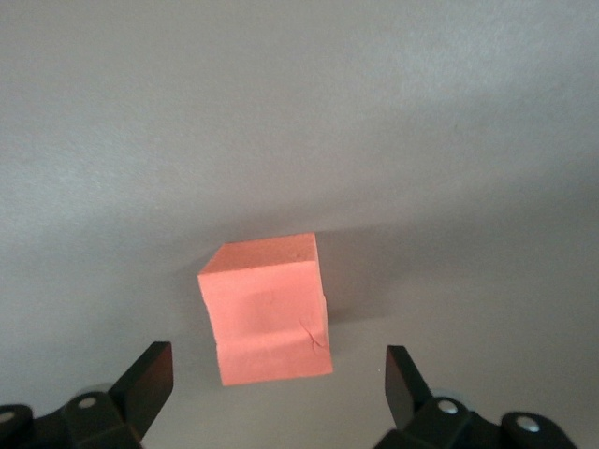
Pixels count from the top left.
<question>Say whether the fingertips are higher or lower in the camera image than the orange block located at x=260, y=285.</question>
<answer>The fingertips are lower in the camera image.</answer>
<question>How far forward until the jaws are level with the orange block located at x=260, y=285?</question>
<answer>1.5 centimetres or so.</answer>
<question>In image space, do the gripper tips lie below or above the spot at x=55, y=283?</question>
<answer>In the 2D image, the gripper tips are below the spot at x=55, y=283.</answer>
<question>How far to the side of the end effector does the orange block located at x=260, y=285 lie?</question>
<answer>I'd say 1.0 centimetres to the left.</answer>
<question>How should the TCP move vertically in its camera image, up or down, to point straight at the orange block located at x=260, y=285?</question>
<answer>Looks like up.</answer>
